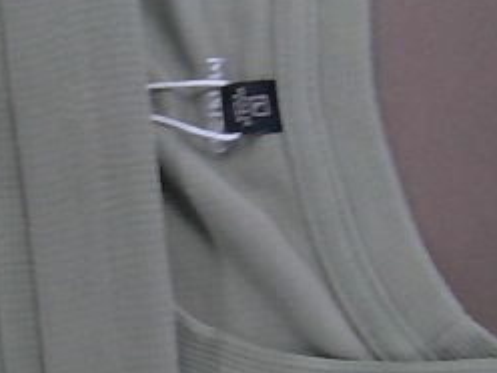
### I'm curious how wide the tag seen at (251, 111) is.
approx. 15 mm

